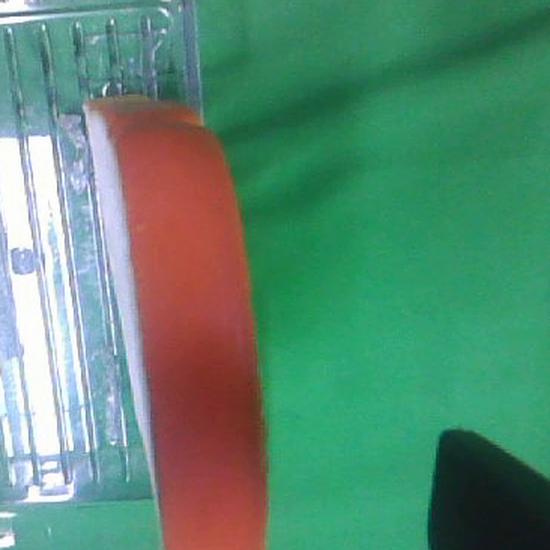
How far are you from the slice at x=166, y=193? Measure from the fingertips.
5.0 cm
